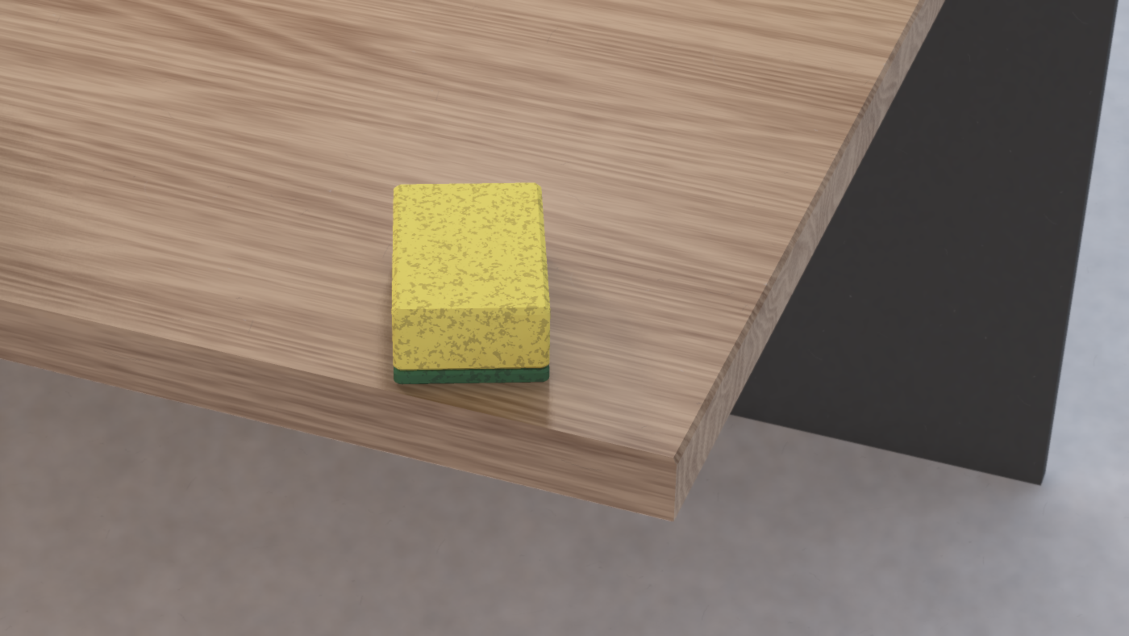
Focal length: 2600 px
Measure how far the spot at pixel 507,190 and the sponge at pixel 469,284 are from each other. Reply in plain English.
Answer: Around 0.068 meters.
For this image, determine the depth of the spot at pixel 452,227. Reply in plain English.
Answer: 1.013 meters or so.
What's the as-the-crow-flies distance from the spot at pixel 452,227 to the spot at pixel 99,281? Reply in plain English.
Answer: About 0.146 meters, straight-line.
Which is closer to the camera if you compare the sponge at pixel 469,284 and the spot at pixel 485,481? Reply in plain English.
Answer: Going with the sponge at pixel 469,284.
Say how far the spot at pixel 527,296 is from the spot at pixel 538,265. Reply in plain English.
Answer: About 0.022 meters apart.
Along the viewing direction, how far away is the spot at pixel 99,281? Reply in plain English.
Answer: About 1.039 meters.
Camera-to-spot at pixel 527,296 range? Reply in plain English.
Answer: Looks like 0.975 meters.
